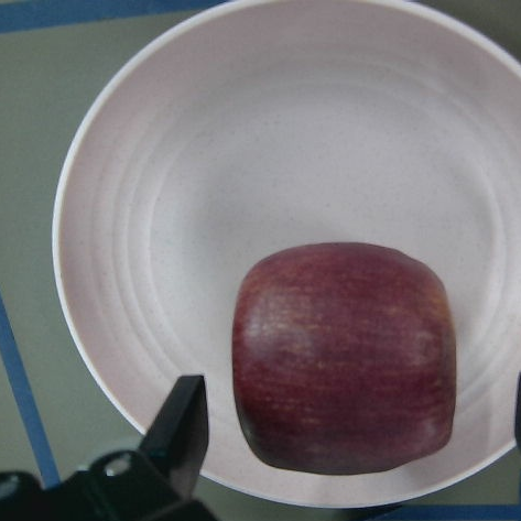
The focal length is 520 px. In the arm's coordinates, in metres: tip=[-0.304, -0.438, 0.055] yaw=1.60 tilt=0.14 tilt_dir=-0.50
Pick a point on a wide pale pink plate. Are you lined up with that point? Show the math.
Wide pale pink plate: at (271, 127)
Going straight down, the gripper lands at: (360, 387)
Gap right in the image ≈ -0.035 m
Gap up in the image ≈ 0.074 m
Image right, in the arm's axes = (cos(yaw), sin(yaw)) = (cos(1.60), sin(1.60)) = (-0.029, 1.000)
Image up, in the arm's axes = (-sin(yaw), cos(yaw)) = (-1.000, -0.029)
Move = gap right × image right + gap up × image up = -0.035 × (-0.029, 1.000) + 0.074 × (-1.000, -0.029) = (-0.073, -0.037) m
Goal = tip + move = (-0.304, -0.438) + (-0.073, -0.037) = (-0.377, -0.475) m
Distance to move = √((-0.073)² + (-0.037)²) = 0.082 m
Lined up (within 0.02 m)? 0.082 ≥ 0.02, so no
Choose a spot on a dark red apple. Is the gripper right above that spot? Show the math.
Dark red apple: at (344, 340)
Going straight down, the gripper lands at: (360, 387)
Gap right in the image ≈ -0.004 m
Gap up in the image ≈ 0.023 m
Image right, in the arm's axes = (cos(yaw), sin(yaw)) = (cos(1.60), sin(1.60)) = (-0.029, 1.000)
Image up, in the arm's axes = (-sin(yaw), cos(yaw)) = (-1.000, -0.029)
Move = gap right × image right + gap up × image up = -0.004 × (-0.029, 1.000) + 0.023 × (-1.000, -0.029) = (-0.023, -0.005) m
Goal = tip + move = (-0.304, -0.438) + (-0.023, -0.005) = (-0.327, -0.443) m
Distance to move = √((-0.023)² + (-0.005)²) = 0.024 m
Lined up (within 0.02 m)? 0.024 ≥ 0.02, so no
